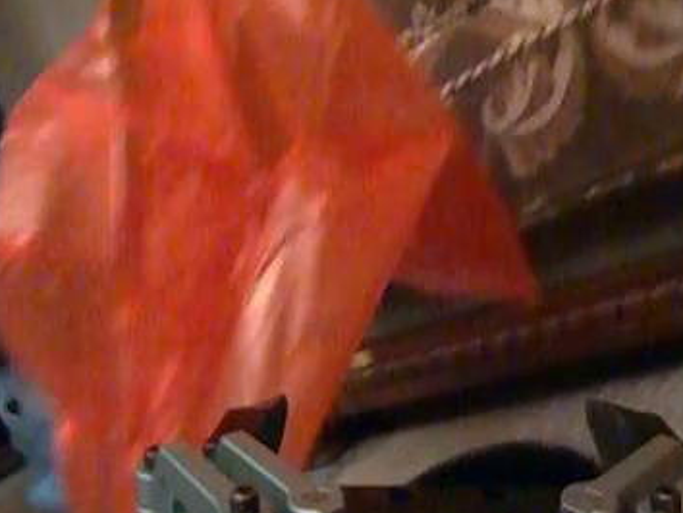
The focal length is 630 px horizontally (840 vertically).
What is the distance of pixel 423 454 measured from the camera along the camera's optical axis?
104.1 cm

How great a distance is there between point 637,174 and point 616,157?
2.9cm

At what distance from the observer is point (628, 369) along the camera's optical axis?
3.117 feet

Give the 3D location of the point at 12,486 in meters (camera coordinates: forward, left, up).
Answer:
(1.866, 0.913, -0.481)

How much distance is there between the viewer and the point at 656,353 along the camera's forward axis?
37.24 inches

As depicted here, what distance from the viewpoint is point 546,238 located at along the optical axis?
0.876 meters

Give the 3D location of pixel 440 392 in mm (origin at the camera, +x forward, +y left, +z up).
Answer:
(1006, -161, -163)

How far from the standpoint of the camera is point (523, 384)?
104.9 centimetres

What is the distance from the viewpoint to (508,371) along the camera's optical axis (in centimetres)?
94.5

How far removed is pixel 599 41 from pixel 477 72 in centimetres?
15.2

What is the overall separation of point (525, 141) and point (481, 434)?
39.8 centimetres

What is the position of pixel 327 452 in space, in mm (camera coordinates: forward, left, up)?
(1148, 22, -262)

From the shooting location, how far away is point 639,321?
2.748ft

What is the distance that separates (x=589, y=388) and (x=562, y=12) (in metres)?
0.456

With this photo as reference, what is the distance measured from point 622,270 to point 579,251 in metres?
0.061

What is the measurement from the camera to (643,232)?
0.817m

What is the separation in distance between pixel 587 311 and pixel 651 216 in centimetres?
13.3

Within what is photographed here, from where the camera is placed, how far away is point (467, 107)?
797mm
